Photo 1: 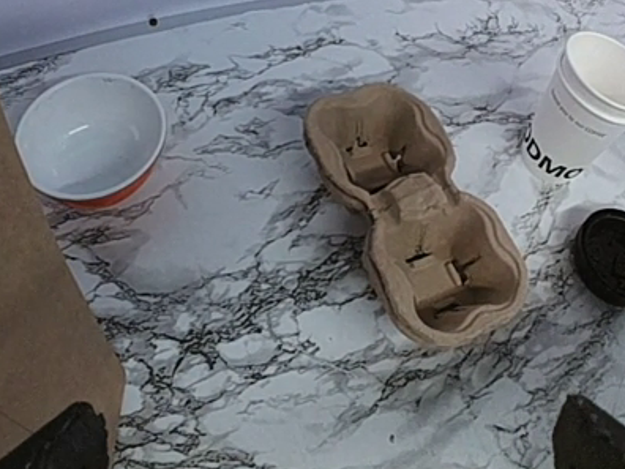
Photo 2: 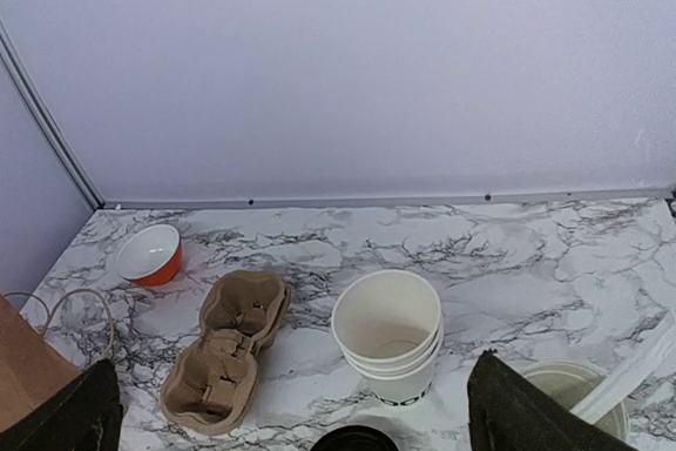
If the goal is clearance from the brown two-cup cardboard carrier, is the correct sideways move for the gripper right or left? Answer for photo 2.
right
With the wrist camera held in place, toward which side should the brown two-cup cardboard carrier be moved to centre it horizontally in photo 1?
left
